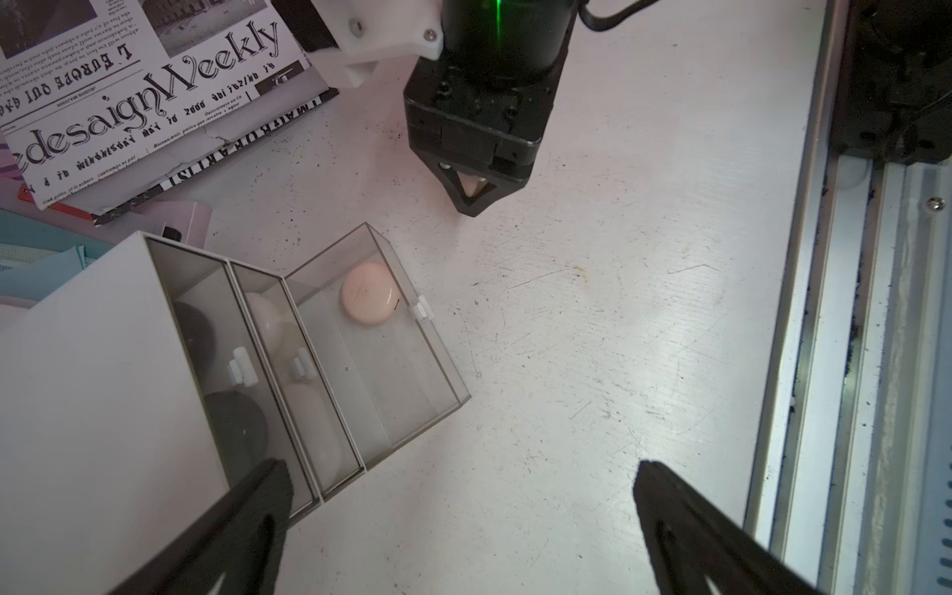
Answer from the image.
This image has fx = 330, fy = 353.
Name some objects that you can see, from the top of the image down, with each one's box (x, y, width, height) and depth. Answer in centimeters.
- white round object: [341, 262, 60, 63], 29.0 cm
- gray round object: [204, 390, 64, 95], 15.8 cm

